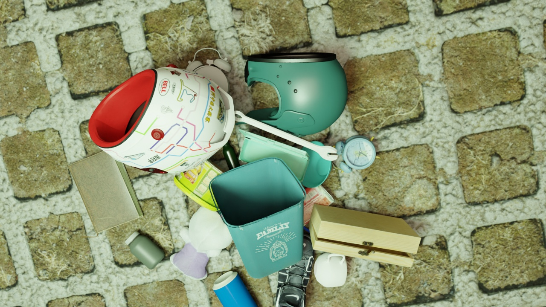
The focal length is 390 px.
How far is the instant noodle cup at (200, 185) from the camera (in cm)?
102.0
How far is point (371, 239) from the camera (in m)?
0.94
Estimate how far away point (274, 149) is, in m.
0.96
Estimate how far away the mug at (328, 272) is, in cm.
103.3
